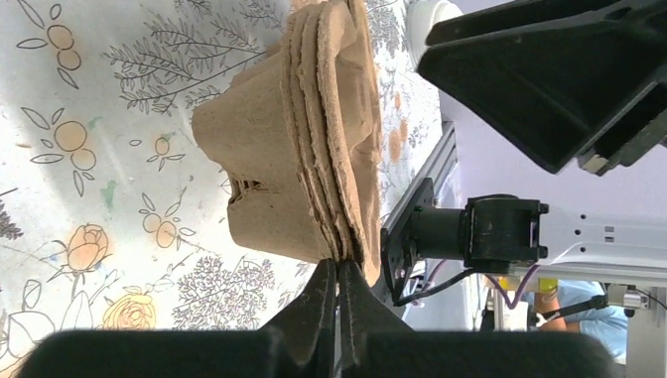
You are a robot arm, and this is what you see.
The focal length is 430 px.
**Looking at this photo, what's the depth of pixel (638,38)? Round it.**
Approximately 16 centimeters.

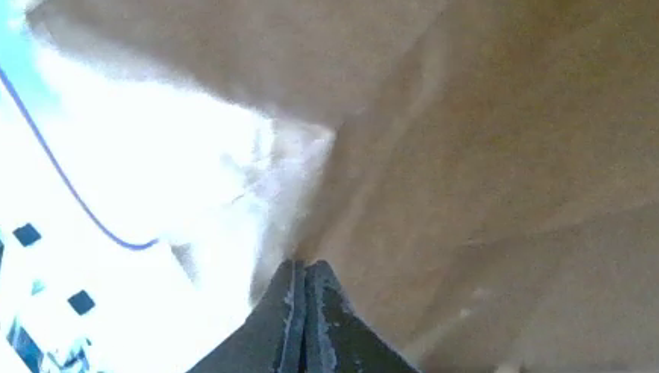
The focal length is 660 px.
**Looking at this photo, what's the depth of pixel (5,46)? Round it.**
Approximately 36 centimeters.

